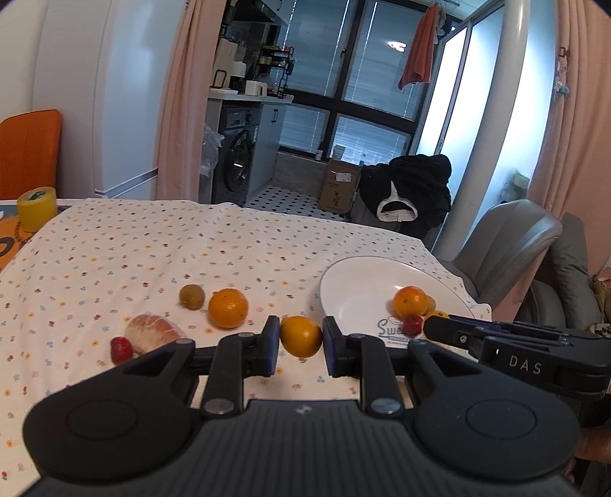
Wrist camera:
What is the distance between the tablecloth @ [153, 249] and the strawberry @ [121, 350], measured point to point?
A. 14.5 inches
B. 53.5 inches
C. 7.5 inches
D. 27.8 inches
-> C. 7.5 inches
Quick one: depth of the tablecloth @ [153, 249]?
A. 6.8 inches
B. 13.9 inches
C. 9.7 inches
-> B. 13.9 inches
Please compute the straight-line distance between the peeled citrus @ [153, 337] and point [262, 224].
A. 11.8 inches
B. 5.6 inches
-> A. 11.8 inches
